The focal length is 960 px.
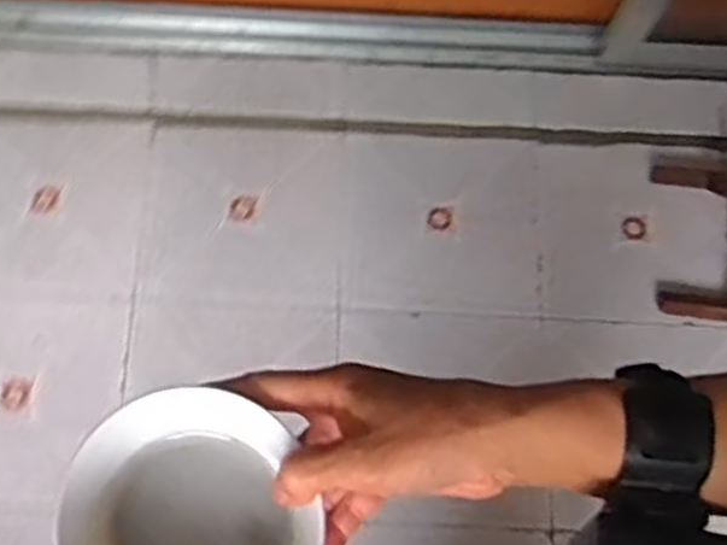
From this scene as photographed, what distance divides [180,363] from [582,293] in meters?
0.601

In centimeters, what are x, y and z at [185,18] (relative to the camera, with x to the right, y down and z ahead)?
(-28.6, -40.6, 150.7)

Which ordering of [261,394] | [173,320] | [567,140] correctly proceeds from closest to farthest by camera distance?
1. [261,394]
2. [173,320]
3. [567,140]

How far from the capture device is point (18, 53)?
145.4 centimetres

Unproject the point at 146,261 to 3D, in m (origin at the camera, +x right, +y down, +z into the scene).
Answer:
(-0.322, -0.017, 1.403)

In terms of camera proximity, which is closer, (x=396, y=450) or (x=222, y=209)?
(x=396, y=450)

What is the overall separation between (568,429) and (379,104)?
1151mm

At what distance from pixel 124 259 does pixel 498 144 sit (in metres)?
0.598

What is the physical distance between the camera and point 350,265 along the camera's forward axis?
142.7 cm

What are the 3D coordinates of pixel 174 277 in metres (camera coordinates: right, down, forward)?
(-0.278, 0.008, 1.391)

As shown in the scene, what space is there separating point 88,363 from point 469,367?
54.9 centimetres

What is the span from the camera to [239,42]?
150.2 cm

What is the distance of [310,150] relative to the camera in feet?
4.816

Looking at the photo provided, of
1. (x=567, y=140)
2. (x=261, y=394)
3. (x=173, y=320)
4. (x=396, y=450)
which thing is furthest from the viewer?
(x=567, y=140)

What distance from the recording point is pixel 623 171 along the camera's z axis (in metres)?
1.486

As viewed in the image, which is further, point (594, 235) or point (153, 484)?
point (594, 235)

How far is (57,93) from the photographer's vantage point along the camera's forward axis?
1.446 metres

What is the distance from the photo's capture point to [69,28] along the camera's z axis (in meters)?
1.470

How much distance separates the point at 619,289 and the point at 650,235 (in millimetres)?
96

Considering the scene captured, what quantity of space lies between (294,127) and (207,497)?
3.545 ft

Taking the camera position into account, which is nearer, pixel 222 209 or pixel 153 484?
pixel 153 484

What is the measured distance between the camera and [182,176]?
4.741 feet

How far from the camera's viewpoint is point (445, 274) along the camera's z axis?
4.733 feet
